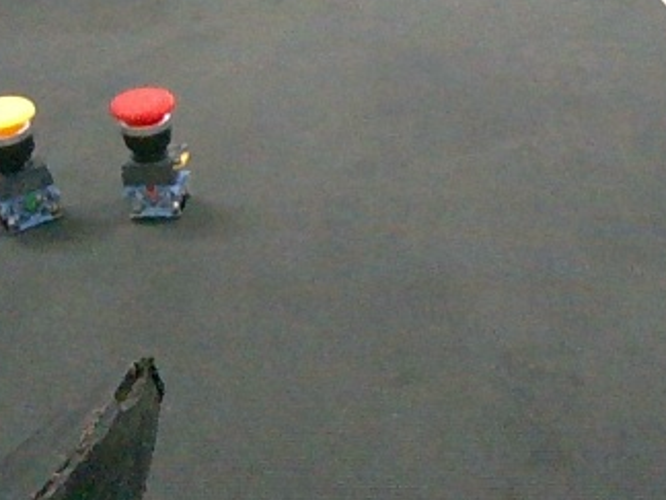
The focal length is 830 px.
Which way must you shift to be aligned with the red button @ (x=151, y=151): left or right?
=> left
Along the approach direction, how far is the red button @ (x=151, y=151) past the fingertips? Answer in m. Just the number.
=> 0.370
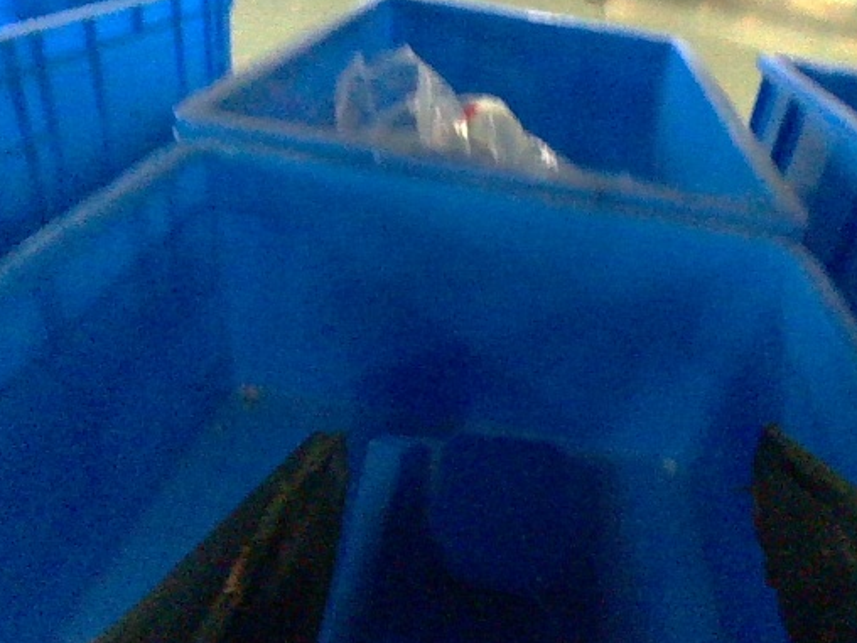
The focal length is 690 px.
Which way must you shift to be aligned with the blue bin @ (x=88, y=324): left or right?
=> left
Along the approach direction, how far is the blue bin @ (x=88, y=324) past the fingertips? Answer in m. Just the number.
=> 0.155
